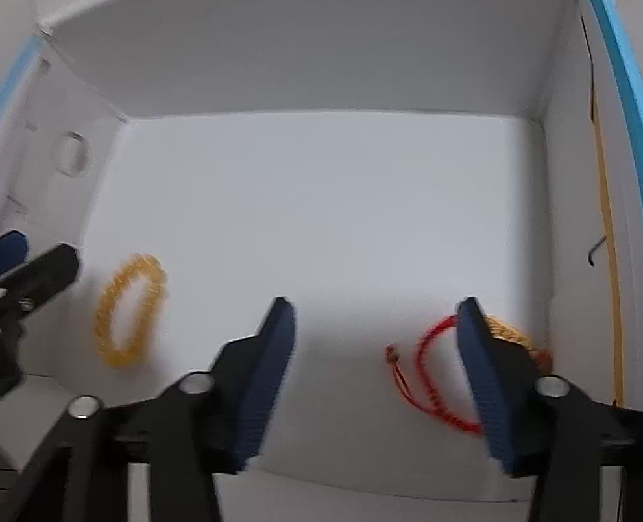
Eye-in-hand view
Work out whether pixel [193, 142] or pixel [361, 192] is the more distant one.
pixel [193, 142]
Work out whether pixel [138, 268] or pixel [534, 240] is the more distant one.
pixel [138, 268]
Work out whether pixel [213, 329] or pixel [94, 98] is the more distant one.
pixel [94, 98]
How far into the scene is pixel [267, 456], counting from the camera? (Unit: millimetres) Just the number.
201
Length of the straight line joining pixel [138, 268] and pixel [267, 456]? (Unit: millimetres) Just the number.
148
